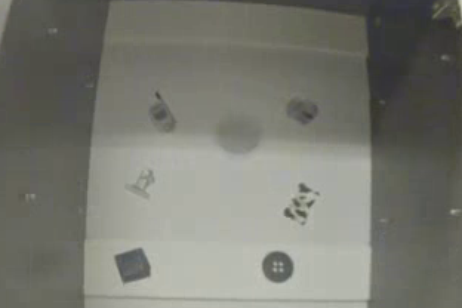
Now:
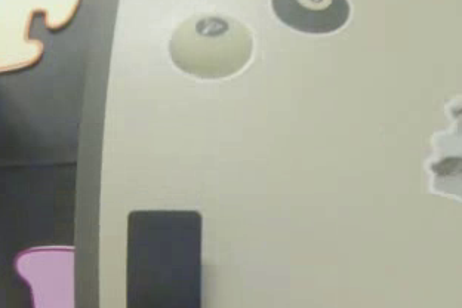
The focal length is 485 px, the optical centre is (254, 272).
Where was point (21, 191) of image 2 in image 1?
out of view
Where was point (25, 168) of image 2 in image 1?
out of view
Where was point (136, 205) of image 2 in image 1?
moved
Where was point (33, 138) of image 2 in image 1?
out of view
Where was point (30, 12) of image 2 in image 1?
out of view
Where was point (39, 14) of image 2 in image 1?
out of view
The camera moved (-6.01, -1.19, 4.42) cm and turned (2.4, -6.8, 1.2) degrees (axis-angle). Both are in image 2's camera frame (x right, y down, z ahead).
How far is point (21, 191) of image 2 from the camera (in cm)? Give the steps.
In image 1: out of view, so can't triangulate
Estimated depth: about 63.8 cm
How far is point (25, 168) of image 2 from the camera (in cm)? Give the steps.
In image 1: out of view, so can't triangulate
Estimated depth: about 63.7 cm
